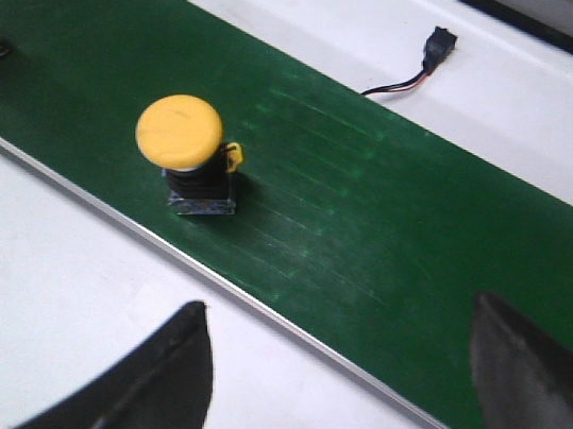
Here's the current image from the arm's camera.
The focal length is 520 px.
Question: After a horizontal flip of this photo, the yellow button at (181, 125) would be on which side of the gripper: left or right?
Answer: right

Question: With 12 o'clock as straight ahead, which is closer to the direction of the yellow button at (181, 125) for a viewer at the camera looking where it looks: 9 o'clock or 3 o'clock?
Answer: 9 o'clock

